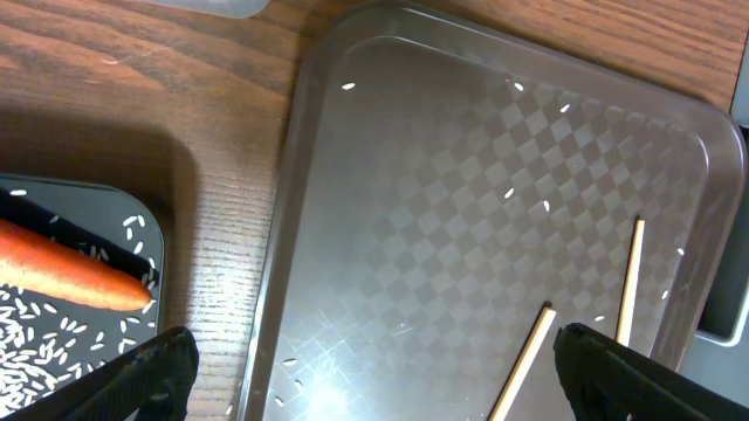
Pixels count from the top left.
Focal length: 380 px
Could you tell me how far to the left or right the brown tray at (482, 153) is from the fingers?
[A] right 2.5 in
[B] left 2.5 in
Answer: A
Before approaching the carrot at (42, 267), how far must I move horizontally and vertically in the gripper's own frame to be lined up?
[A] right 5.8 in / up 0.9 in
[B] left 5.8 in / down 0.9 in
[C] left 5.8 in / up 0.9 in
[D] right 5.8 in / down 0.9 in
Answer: B
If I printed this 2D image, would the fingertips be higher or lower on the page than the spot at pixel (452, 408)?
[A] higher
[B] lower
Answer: A
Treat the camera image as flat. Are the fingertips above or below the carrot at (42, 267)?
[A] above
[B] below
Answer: B
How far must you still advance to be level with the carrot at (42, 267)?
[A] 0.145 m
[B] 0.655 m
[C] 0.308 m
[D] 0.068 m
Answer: D
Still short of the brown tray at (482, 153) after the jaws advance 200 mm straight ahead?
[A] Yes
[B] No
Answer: B
